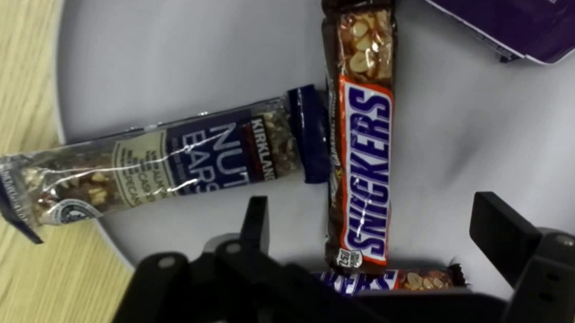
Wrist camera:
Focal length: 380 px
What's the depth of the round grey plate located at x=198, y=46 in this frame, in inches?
The round grey plate located at x=198, y=46 sits about 7.0 in away.
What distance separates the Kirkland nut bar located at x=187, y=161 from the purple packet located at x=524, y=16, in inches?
Roughly 5.8 in in a straight line.
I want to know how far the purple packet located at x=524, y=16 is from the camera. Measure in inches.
Its depth is about 5.5 in.
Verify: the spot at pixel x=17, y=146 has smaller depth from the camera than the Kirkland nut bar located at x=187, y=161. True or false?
false
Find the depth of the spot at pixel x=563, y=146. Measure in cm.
I'd estimate 17.8 cm.
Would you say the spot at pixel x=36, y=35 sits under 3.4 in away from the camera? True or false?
false
